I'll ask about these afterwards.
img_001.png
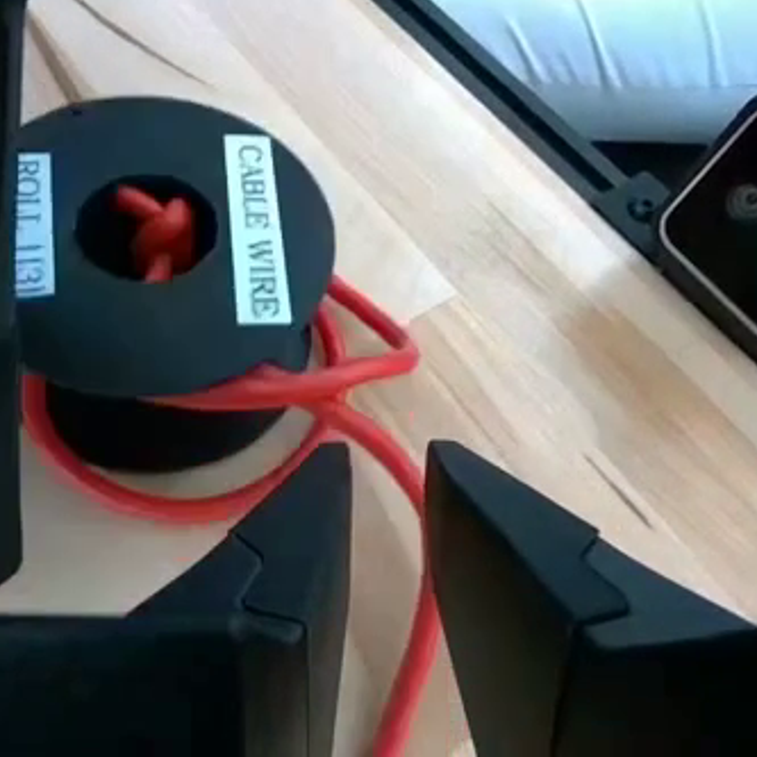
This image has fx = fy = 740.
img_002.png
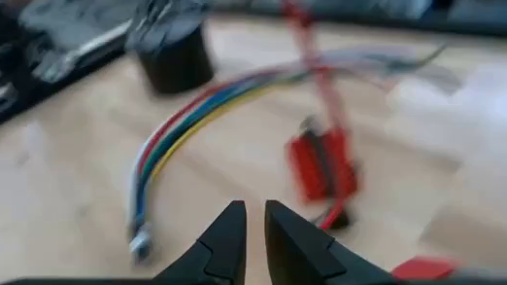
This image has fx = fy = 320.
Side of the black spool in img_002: left.
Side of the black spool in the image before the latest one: left.
